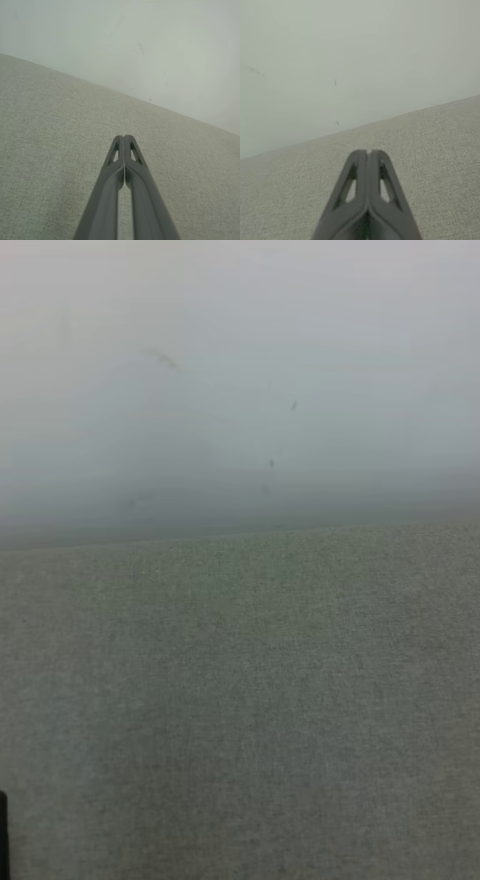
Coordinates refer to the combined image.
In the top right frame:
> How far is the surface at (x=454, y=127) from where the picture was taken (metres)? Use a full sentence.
The surface at (x=454, y=127) has a depth from the camera of 0.350 metres.
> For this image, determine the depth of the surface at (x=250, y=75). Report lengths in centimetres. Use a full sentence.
The estimated depth of the surface at (x=250, y=75) from the camera is 50.1 centimetres.
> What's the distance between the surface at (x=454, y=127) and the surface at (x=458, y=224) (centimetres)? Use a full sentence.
Measured in 3D, the distance from the surface at (x=454, y=127) to the surface at (x=458, y=224) is 13.4 centimetres.
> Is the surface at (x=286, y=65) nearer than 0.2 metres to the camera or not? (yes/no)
No
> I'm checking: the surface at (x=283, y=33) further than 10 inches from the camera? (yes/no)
Yes
